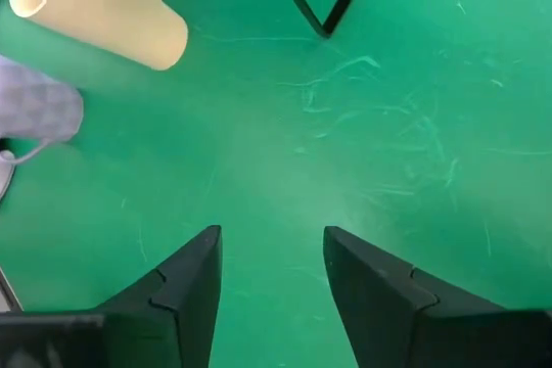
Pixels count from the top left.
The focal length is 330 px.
### How much reach is still needed along the approach axis to get level with the lavender mug located at [16, 105]?
approx. 0.246 metres

### My fingers vs the lavender mug located at [16, 105]: how far apart, left to right?
left: 0.249 metres

### Check the wrist cam and decide if the hand goes up or down to aim at the lavender mug located at [16, 105].
up

